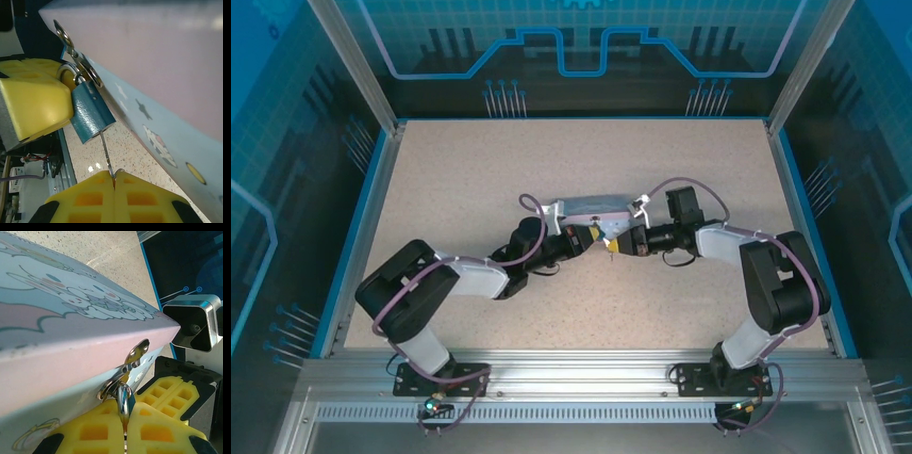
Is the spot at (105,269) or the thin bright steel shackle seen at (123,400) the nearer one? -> The thin bright steel shackle seen at (123,400) is nearer the lens.
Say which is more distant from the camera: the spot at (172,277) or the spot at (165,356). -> I'd go with the spot at (172,277).
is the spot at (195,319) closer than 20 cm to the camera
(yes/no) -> yes
